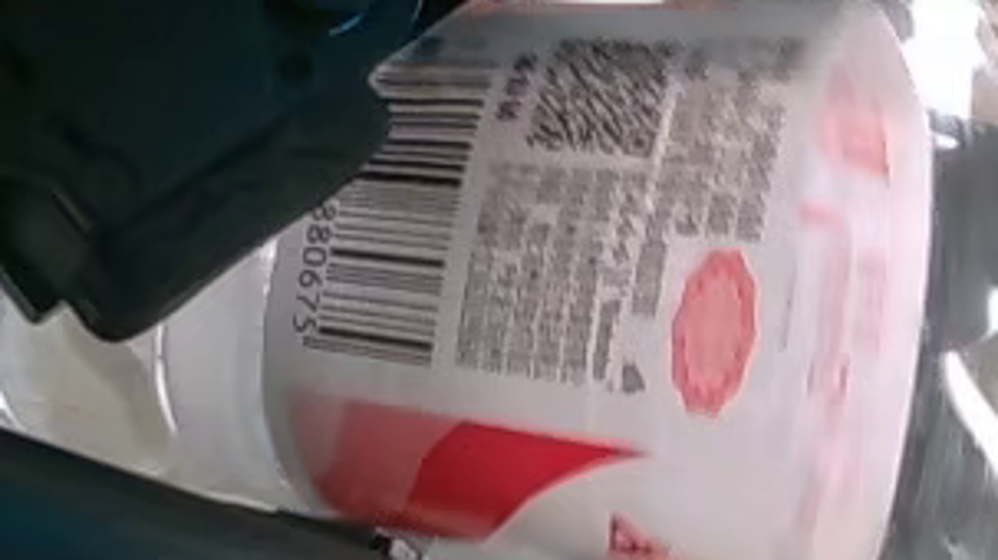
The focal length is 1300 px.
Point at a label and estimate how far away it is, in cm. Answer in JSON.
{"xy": [601, 317], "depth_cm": 10.0}
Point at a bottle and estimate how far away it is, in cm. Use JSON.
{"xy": [864, 317], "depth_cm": 9.2}
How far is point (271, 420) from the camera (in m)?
0.117
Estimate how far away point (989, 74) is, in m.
0.097
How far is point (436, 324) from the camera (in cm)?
10.7
